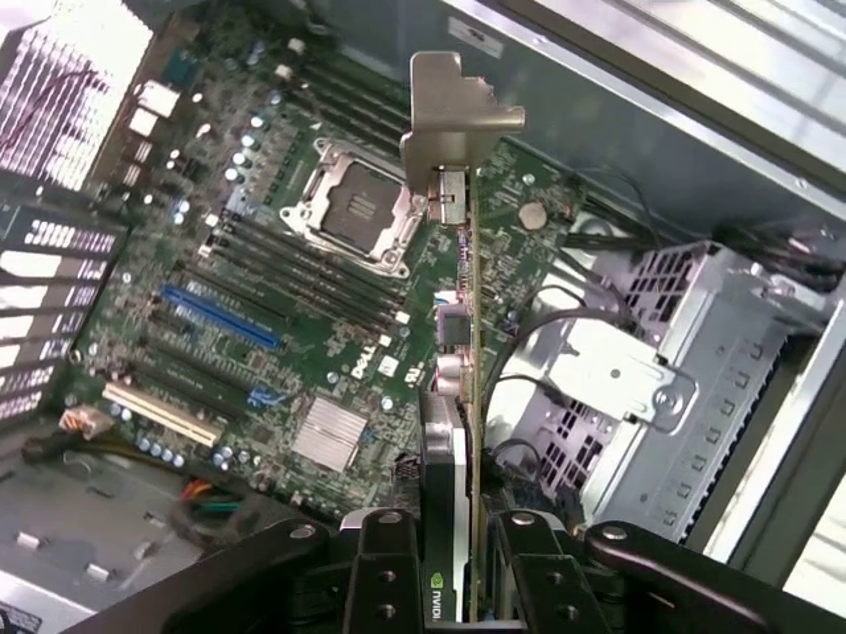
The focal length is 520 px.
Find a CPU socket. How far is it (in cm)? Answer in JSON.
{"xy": [357, 211], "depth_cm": 37.6}
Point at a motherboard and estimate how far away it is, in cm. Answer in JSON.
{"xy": [257, 344], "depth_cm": 38.0}
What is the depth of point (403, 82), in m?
0.369
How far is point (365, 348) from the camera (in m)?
0.383
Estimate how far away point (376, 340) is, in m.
0.382
